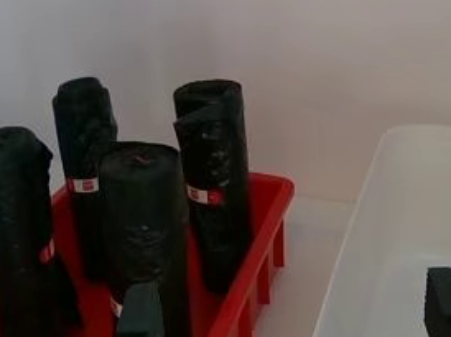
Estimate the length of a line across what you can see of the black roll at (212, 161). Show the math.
True size: about 15.8 cm
Endpoints: (206, 80), (224, 291)
Size in the image = sqrt((224 - 206)^2 + (291 - 80)^2) = 212 px
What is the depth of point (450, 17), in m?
0.524
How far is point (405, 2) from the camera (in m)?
0.530
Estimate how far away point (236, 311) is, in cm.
37.6
